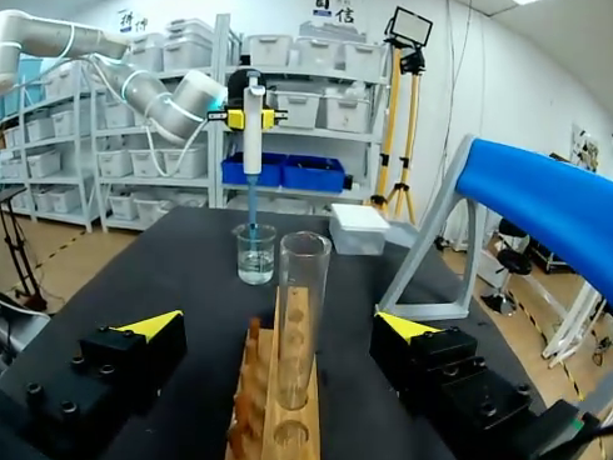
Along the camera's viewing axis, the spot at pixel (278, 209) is 208.0 cm out.
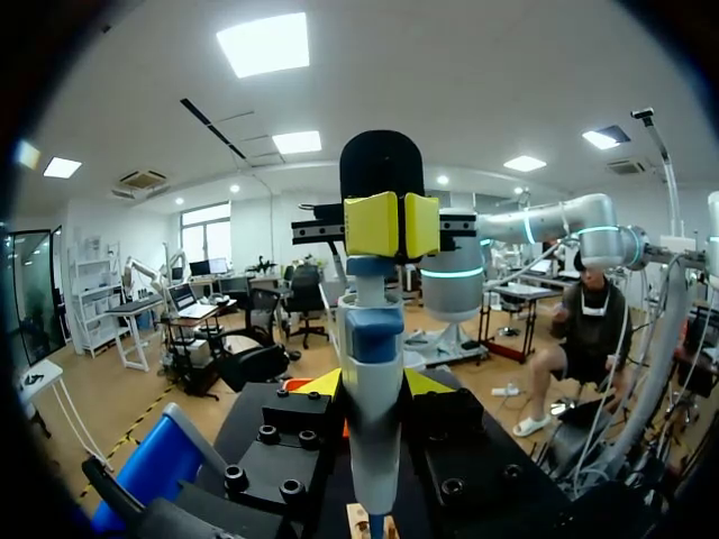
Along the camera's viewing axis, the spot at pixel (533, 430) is 105.8 cm out.
